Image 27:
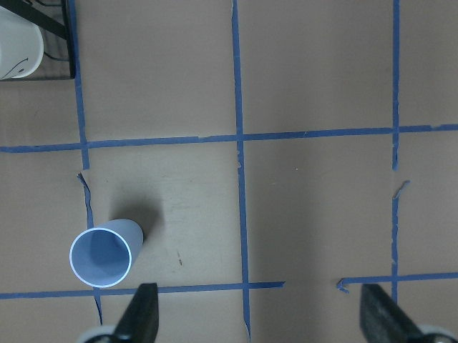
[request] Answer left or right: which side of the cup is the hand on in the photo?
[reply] right
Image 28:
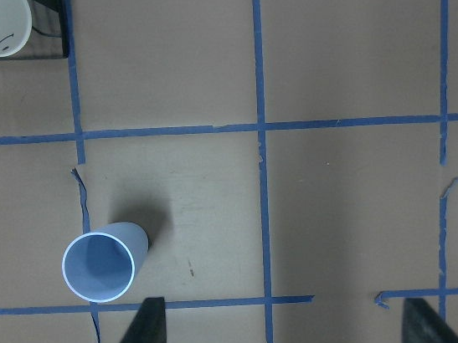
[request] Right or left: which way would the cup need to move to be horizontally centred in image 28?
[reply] right
